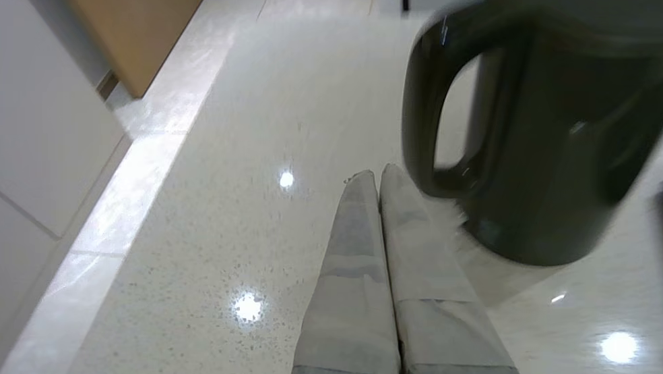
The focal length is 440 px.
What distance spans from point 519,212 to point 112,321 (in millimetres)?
363

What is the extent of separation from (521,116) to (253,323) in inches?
10.45

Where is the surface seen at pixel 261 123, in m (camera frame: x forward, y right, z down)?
(0.524, -0.084, -0.076)

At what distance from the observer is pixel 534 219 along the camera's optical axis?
1.073 ft

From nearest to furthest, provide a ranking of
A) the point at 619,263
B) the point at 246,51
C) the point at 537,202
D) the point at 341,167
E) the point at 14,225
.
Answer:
the point at 537,202, the point at 619,263, the point at 341,167, the point at 246,51, the point at 14,225

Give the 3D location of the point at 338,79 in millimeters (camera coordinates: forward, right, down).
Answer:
(558, 8, -135)

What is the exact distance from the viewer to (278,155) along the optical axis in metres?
0.49

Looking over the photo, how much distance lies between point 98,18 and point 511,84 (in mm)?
1584

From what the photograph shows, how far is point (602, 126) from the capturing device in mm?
253

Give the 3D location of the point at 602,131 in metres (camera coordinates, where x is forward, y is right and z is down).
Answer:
(0.257, 0.160, -0.033)

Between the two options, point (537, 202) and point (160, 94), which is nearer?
point (537, 202)

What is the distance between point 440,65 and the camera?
23.6cm

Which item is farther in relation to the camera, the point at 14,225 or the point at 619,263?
the point at 14,225

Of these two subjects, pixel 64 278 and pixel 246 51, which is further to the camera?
pixel 64 278

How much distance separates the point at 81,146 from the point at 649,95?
1.45 metres

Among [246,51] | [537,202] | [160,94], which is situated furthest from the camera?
[160,94]

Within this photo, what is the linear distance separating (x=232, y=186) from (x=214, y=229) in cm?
5.4

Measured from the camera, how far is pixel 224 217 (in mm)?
446

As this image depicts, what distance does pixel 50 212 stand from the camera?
1.23m

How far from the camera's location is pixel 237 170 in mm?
483

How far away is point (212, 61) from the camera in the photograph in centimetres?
181.0

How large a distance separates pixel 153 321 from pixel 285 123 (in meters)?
0.26

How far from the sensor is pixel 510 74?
0.26 meters
